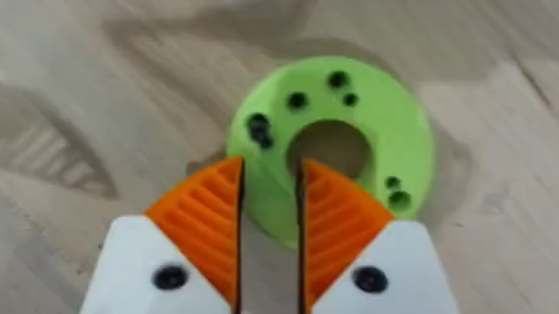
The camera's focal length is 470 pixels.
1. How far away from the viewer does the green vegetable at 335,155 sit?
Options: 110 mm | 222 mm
222 mm
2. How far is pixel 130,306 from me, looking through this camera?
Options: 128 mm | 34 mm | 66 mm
128 mm
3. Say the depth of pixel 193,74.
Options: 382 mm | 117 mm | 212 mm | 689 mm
212 mm
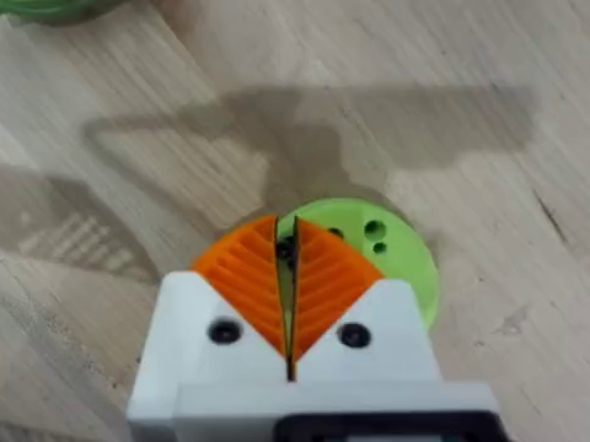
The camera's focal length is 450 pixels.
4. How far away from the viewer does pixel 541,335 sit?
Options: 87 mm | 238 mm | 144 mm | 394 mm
238 mm
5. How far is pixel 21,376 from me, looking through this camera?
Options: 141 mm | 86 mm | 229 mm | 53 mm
229 mm
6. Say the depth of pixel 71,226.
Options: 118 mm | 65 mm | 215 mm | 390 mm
215 mm
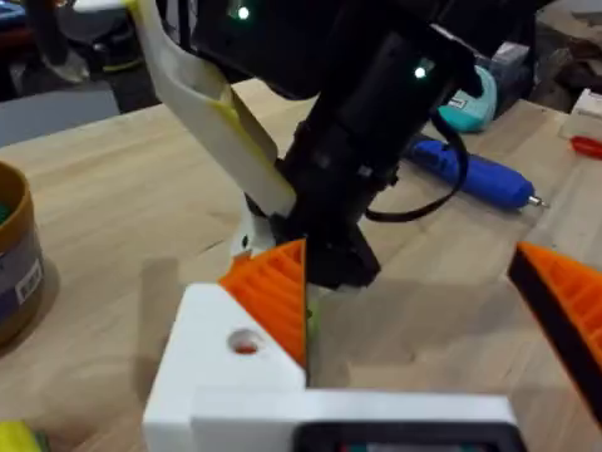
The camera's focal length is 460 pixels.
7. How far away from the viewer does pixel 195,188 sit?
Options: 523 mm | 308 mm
523 mm
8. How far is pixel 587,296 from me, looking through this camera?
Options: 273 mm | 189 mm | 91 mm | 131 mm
131 mm
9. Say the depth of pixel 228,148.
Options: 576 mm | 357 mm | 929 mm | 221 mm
221 mm
